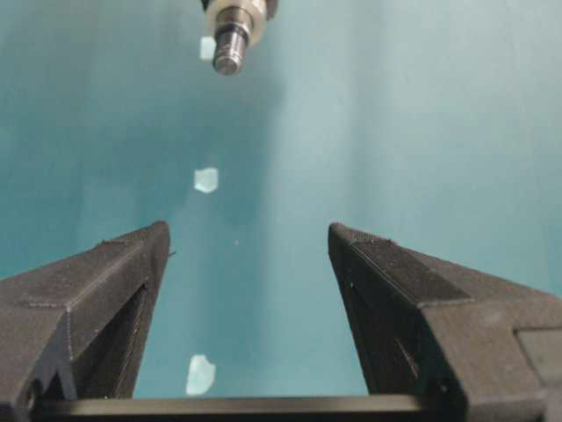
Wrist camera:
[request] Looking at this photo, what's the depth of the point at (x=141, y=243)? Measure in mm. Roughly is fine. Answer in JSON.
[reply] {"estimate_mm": 122}
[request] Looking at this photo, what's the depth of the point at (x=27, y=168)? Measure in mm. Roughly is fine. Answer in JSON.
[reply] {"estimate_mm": 289}
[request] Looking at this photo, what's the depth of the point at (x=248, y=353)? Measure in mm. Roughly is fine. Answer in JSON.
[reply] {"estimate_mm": 266}
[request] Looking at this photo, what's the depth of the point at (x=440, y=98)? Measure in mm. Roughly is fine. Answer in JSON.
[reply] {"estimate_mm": 340}
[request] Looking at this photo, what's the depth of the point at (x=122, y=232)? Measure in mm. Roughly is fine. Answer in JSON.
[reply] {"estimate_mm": 282}
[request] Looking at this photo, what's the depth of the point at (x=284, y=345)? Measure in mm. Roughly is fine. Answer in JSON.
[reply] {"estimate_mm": 270}
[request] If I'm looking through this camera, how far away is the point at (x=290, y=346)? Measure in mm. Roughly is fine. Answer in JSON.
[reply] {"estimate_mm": 270}
